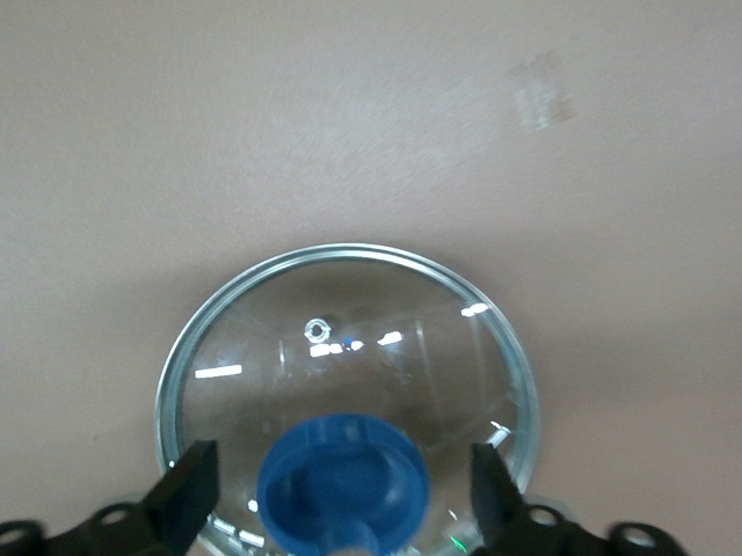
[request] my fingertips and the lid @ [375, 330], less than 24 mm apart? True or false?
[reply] False
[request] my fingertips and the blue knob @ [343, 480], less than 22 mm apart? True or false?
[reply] True
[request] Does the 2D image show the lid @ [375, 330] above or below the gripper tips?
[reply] Above
